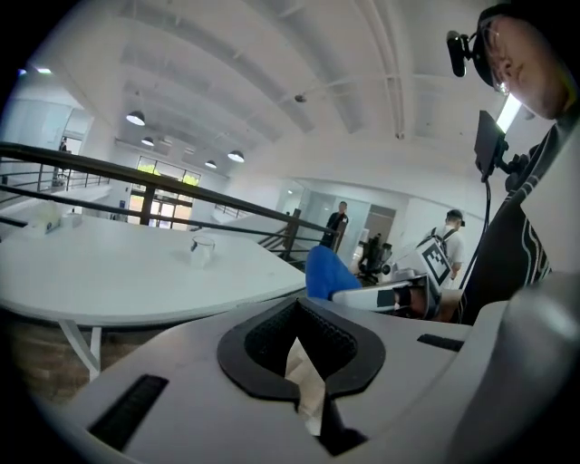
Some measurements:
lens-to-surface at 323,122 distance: 10.0 feet.
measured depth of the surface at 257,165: 15.3 feet.
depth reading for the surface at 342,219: 10.3 feet.
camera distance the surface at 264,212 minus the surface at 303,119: -6.1 feet.
